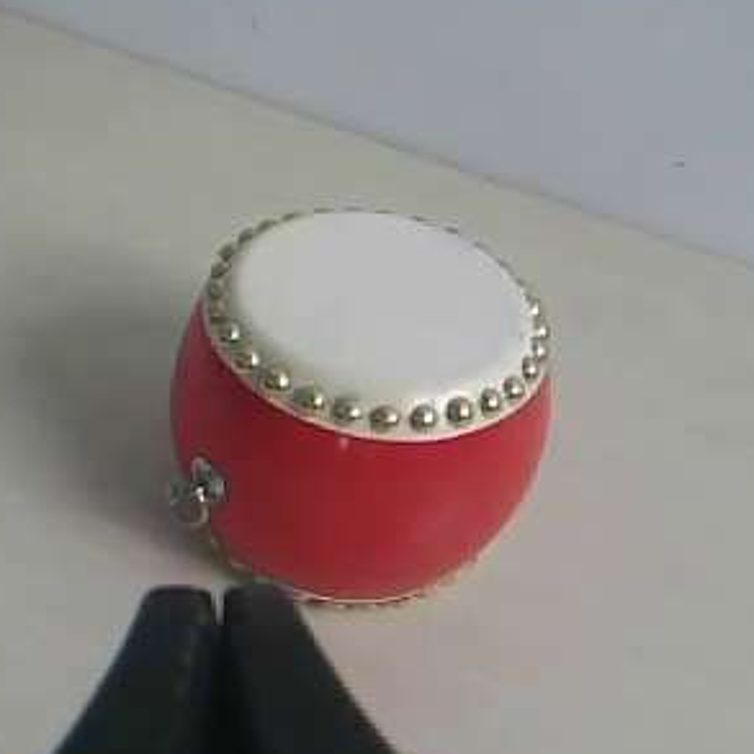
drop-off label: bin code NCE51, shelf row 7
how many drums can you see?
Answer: there's just one drum.
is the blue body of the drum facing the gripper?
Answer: the drum's body is actually red, not blue.
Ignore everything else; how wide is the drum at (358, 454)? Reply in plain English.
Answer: 13 centimeters, roughly.
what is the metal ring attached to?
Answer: the side of the drum
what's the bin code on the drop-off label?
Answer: it's NCE51
